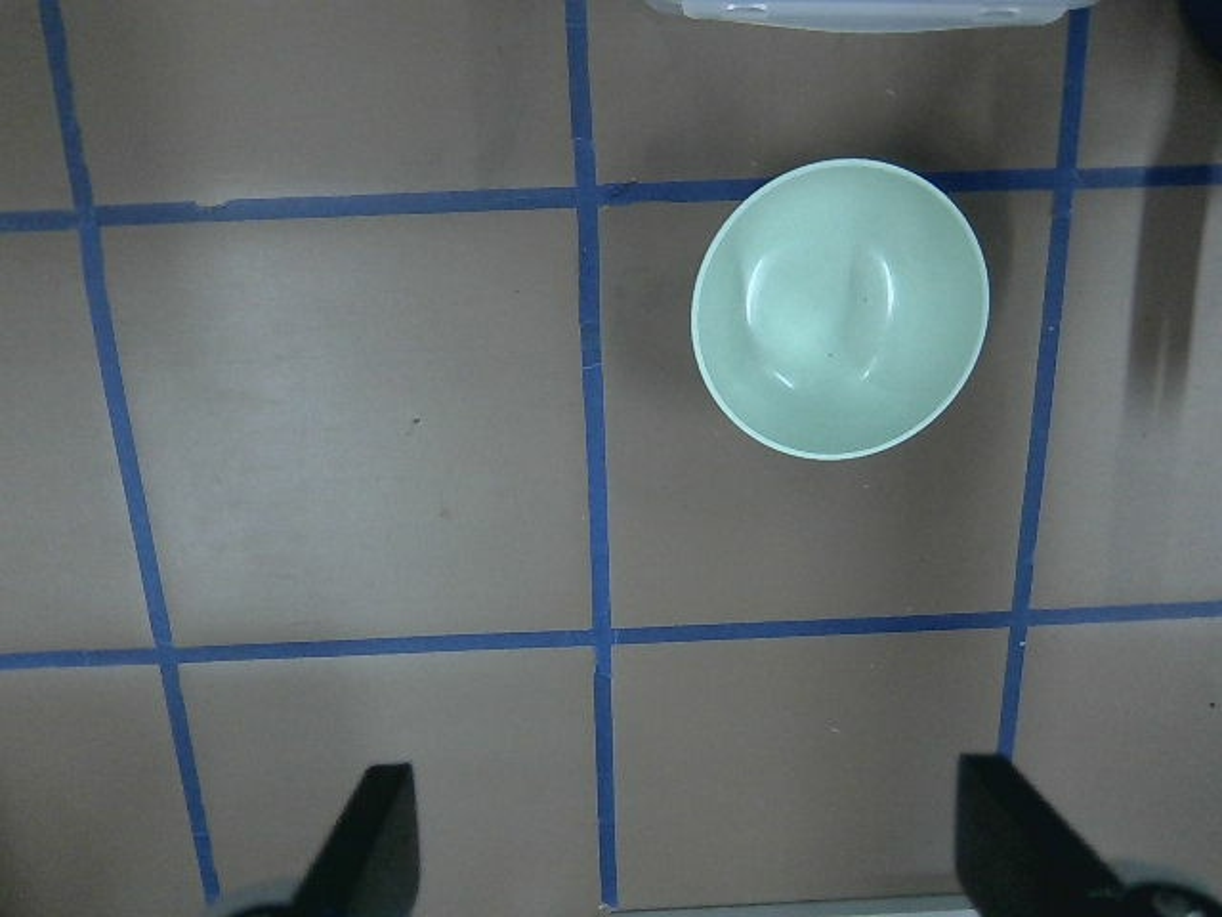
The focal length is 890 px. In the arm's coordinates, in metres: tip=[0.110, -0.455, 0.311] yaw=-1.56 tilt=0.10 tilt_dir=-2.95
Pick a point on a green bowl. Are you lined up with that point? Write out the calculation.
Green bowl: pixel (842, 295)
Going straight down, the gripper lands at: (625, 439)
Offset right in the image ~ 0.112 m
Offset up in the image ~ 0.073 m
Image right, in the arm's axes = (cos(yaw), sin(yaw)) = (cos(-1.56), sin(-1.56)) = (0.011, -1.000)
Image up, in the arm's axes = (-sin(yaw), cos(yaw)) = (1.000, 0.011)
Move = offset right * image right + offset up * image up = 0.112 * (0.011, -1.000) + 0.073 * (1.000, 0.011) = (0.074, -0.111) m
Target = tip + move = (0.110, -0.455) + (0.074, -0.111) = (0.184, -0.566) m
Length of the move = sqrt(0.074**2 + (-0.111)**2) = 0.133 m
Lined up (within 0.02 m)? 0.133 >= 0.02, so no
